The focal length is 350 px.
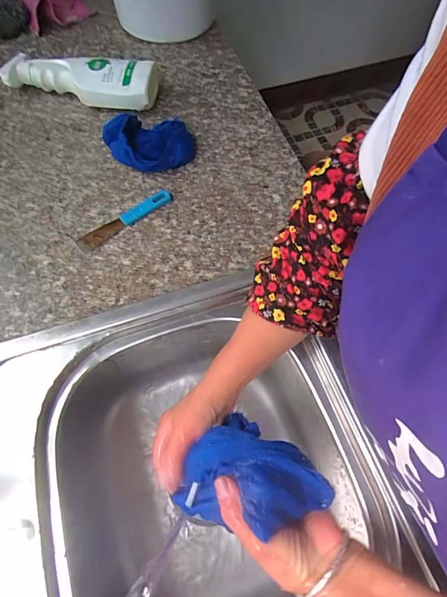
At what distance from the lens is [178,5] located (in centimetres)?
50.2

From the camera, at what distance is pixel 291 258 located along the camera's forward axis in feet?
1.008

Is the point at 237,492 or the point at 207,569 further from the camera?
the point at 207,569

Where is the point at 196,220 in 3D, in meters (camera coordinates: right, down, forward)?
(-0.035, -0.102, 0.450)

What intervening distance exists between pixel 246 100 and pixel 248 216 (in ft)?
0.675

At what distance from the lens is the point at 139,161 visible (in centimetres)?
44.2

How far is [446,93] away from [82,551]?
1.707ft

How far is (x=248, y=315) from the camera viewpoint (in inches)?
13.96

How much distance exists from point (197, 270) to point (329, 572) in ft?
1.008

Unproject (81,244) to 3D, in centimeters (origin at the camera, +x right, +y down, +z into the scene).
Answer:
(-17.4, -6.6, 42.4)

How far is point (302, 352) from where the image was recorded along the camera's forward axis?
389 mm

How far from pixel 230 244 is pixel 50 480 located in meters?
0.318

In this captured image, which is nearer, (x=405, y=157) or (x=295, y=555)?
(x=405, y=157)

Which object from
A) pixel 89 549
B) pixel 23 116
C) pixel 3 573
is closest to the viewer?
pixel 3 573

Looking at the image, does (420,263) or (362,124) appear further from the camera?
(362,124)

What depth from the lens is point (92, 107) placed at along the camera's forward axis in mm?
494

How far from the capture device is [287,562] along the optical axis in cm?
25.7

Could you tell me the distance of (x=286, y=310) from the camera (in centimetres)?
31.9

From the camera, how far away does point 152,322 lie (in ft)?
1.295

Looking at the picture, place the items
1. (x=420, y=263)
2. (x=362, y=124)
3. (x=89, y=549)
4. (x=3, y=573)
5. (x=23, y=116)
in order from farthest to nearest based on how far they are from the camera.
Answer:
1. (x=362, y=124)
2. (x=23, y=116)
3. (x=89, y=549)
4. (x=3, y=573)
5. (x=420, y=263)

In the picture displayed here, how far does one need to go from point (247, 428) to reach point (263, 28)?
996mm

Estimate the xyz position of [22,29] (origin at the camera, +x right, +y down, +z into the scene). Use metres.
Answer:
(-0.310, -0.413, 0.531)

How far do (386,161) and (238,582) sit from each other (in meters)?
0.467
